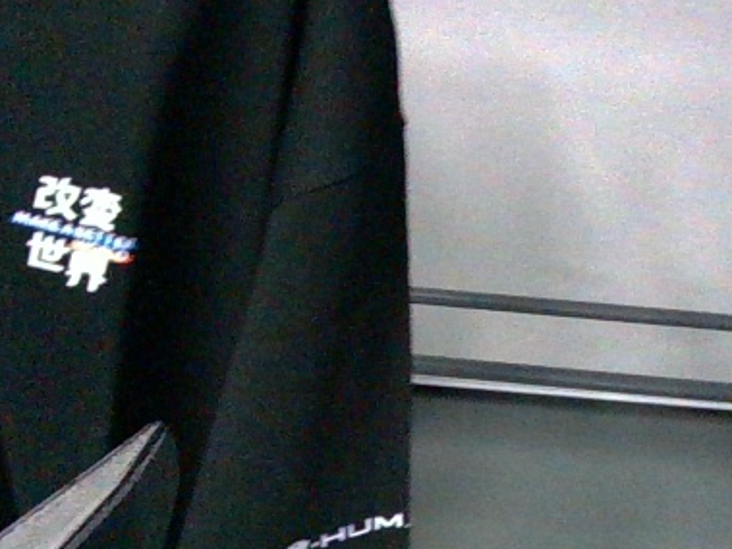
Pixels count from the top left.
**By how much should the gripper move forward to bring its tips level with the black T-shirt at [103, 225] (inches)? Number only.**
8.2

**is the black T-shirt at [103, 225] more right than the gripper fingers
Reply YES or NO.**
NO.

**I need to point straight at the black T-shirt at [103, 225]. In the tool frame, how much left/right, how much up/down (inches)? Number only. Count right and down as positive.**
-5.3, 2.3

